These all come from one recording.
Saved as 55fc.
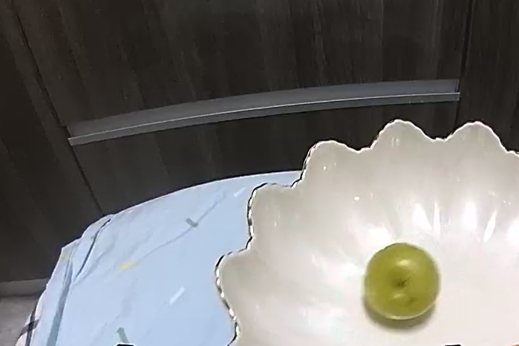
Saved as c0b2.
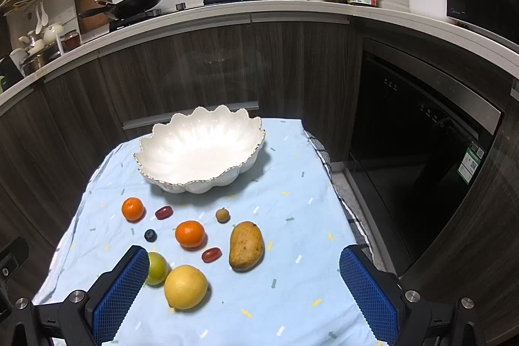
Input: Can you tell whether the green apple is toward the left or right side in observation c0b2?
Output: left
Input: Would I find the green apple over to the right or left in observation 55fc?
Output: right
